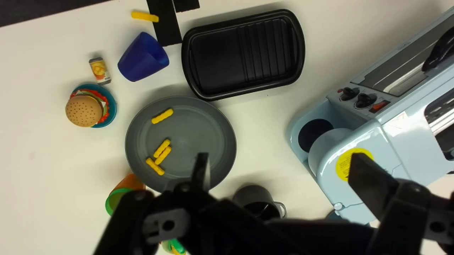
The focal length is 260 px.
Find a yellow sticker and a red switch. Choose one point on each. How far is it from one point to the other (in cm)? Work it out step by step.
Yellow sticker: at (342, 166), depth ≈ 44.0 cm
Red switch: at (379, 106), depth ≈ 43.2 cm
Gap in the image plane ≈ 11.6 cm
Depth gap = 44.0 - 43.2 = 0.8 cm
Straight-line distance = √(gap in the image plane² + depth gap²) = √(11.6² + 0.8²) = 11.6 cm
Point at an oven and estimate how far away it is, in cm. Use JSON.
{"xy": [408, 134], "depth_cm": 43.3}
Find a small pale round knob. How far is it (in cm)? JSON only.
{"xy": [338, 206], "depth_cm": 46.8}
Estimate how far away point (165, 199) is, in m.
0.115
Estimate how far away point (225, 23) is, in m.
0.532
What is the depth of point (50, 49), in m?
0.531
